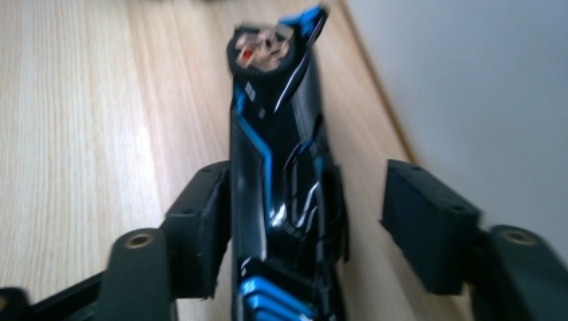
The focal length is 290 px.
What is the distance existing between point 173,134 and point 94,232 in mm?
57

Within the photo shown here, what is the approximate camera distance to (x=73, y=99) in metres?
0.155

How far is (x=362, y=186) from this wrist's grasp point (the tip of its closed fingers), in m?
0.044

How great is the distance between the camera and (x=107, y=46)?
0.564 ft

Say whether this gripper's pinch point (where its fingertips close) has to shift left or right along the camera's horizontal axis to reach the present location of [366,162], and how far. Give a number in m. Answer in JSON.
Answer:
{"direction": "right", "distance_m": 0.034}

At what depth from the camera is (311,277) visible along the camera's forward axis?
6.9cm

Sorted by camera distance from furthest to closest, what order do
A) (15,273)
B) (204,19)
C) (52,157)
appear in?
1. (204,19)
2. (52,157)
3. (15,273)

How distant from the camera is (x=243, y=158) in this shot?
0.078 m

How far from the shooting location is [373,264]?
128mm

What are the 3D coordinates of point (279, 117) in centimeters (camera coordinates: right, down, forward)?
(-0.1, -1.2, 7.8)

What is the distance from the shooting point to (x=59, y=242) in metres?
0.124

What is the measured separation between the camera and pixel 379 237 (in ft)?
0.438

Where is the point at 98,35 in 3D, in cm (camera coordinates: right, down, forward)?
(-11.2, -7.7, 17.5)

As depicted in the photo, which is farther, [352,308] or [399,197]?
[352,308]

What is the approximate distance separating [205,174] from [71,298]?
0.141 ft

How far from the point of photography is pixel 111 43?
17.3cm

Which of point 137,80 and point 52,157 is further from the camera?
point 137,80

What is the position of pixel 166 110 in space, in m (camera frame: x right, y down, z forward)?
(-0.062, -0.027, 0.156)

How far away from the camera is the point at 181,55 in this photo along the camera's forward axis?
0.172 meters

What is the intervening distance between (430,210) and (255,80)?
57 mm

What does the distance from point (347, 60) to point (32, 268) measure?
0.616 feet

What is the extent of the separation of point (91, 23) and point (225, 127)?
0.115 m

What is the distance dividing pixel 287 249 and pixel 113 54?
0.165 metres

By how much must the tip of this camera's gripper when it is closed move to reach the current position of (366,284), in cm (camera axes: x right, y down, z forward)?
(2.7, 4.5, 1.2)

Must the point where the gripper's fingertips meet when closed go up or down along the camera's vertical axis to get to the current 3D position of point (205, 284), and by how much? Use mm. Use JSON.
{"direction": "down", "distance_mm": 22}

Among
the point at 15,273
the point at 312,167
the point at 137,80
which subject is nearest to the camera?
the point at 312,167

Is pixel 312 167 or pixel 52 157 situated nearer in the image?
pixel 312 167
